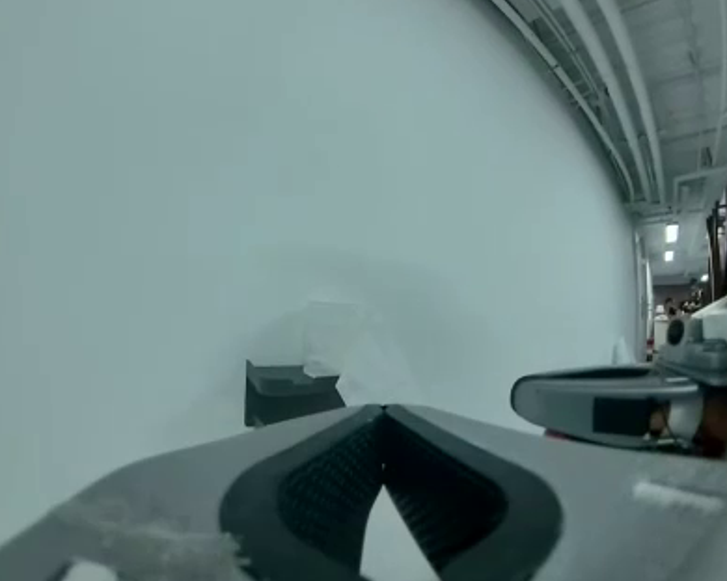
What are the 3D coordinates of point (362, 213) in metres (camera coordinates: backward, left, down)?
(-0.489, 0.002, -0.138)

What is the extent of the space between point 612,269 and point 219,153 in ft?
8.479

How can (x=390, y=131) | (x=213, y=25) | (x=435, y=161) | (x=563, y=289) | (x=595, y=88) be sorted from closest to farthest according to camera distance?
(x=213, y=25) < (x=390, y=131) < (x=435, y=161) < (x=563, y=289) < (x=595, y=88)

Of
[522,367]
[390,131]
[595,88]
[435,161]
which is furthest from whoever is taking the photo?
[595,88]

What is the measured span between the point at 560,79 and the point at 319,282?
199.4 cm

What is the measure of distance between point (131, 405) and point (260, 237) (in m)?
0.286

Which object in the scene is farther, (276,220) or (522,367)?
(522,367)

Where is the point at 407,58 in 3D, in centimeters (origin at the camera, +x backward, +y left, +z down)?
(-57.0, -11.1, -58.5)

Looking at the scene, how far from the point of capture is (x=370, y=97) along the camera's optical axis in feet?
1.645

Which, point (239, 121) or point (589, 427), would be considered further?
point (239, 121)

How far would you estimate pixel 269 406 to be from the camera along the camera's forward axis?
377 millimetres

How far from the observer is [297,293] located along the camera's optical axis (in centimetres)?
42.2

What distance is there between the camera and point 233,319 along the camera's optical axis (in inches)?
14.59

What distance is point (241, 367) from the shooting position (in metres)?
0.375

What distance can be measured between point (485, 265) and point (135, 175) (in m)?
0.749

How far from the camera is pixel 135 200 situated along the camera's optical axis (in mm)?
295

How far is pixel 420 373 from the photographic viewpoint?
56.3cm

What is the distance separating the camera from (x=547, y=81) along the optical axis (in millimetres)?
1219

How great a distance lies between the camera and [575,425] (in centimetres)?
13.2

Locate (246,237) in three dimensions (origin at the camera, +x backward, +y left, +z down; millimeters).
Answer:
(-380, 166, -73)

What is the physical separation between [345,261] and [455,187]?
1.223 feet

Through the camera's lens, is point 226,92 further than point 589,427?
Yes

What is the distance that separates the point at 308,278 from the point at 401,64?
0.576m
